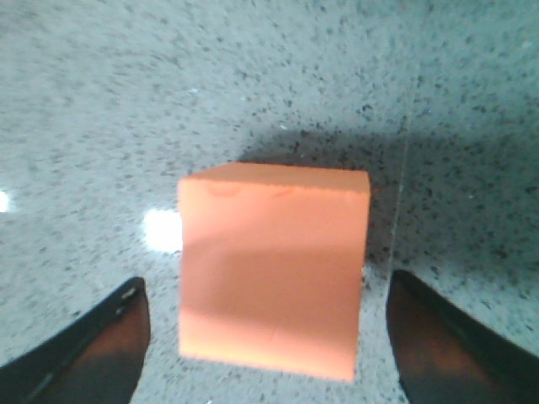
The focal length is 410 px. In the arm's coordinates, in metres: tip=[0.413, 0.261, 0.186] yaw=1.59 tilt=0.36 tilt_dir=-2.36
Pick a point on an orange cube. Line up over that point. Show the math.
Orange cube: pixel (275, 233)
Spot straight below the gripper: (287, 291)
Error right in the image ≈ -0.003 m
Error up in the image ≈ 0.018 m
Image right, in the arm's axes = (cos(yaw), sin(yaw)) = (cos(1.59), sin(1.59)) = (-0.019, 1.000)
Image up, in the arm's axes = (-sin(yaw), cos(yaw)) = (-1.000, -0.019)
Move = error right × image right + error up × image up = -0.003 × (-0.019, 1.000) + 0.018 × (-1.000, -0.019) = (-0.018, -0.003) m
Goal = tip + move = (0.413, 0.261) + (-0.018, -0.003) = (0.395, 0.258) m
Length of the move = √((-0.018)² + (-0.003)²) = 0.018 m
Lined up already (within 0.02 m)? 0.018 < 0.02, so yes
